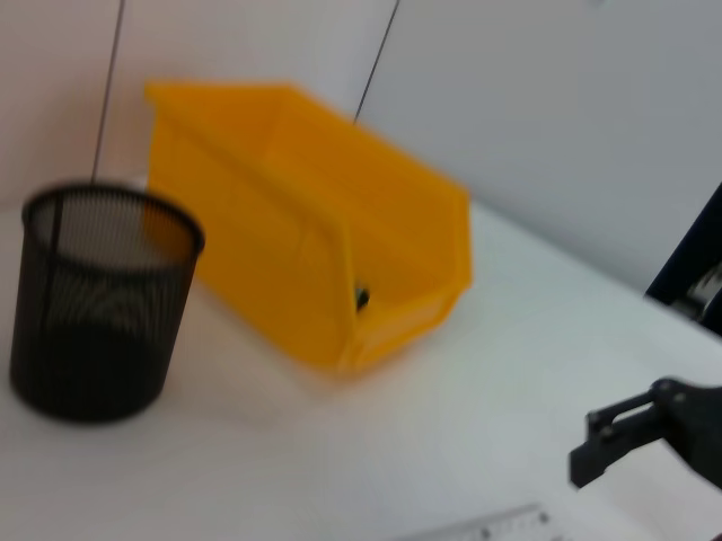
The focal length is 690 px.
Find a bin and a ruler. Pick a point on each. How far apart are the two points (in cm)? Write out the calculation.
Bin: at (319, 214), depth: about 38.6 cm
Ruler: at (527, 523), depth: about 40.2 cm
Gap across the image: about 21.5 cm
Depth gap = 40.2 - 38.6 = 1.6 cm
Distance = sqrt(gap across the image^2 + depth gap^2) = sqrt(21.5^2 + 1.6^2) = 21.6 cm
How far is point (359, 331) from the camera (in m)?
0.396
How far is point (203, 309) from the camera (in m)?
0.466
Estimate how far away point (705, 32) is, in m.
0.672
